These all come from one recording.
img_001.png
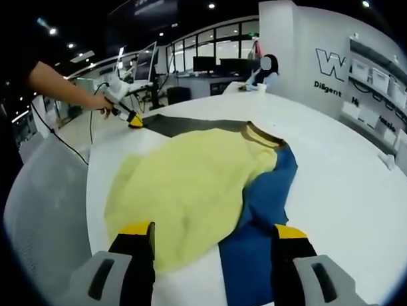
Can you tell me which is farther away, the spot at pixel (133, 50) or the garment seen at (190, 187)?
The spot at pixel (133, 50)
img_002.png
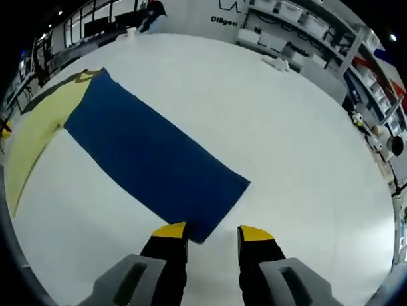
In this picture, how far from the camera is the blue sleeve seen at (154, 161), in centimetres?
Around 15.2 cm
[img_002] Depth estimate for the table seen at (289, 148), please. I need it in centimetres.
Around 20.4 cm
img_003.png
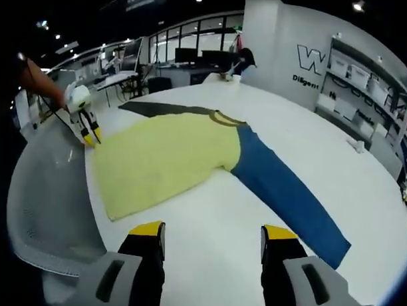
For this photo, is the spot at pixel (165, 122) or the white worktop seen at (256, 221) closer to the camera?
The white worktop seen at (256, 221)
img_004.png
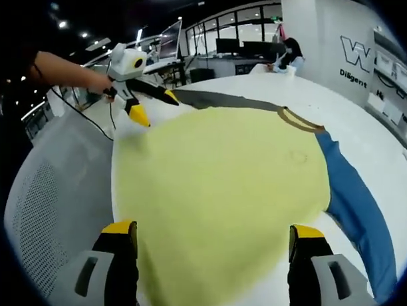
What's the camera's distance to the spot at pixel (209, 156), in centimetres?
Around 23.0 cm
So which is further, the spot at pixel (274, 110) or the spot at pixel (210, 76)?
The spot at pixel (210, 76)
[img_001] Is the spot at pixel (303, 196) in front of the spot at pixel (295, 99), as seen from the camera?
Yes
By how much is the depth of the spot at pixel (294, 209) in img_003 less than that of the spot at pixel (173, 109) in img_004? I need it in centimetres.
20.4 cm
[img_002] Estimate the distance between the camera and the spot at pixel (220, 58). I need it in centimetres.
Around 41.3 cm
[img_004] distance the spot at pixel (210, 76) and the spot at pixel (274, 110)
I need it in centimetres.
Around 246.6 cm
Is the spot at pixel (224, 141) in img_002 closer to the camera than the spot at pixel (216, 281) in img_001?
No
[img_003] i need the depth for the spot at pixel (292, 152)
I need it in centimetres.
Around 34.3 cm
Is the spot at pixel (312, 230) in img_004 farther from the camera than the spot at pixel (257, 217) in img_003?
No
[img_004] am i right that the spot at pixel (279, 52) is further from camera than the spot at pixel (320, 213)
Yes
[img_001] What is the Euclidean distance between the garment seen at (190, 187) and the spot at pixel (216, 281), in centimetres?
Around 16.0 cm
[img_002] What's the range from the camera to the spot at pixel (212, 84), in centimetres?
Around 27.5 cm
